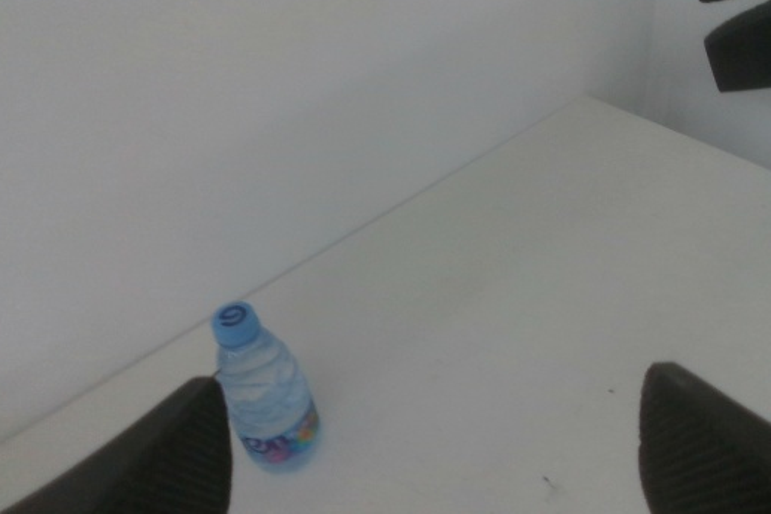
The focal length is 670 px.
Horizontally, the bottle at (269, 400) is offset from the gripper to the left.
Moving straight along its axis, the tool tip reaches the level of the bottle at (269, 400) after 0.333 m.
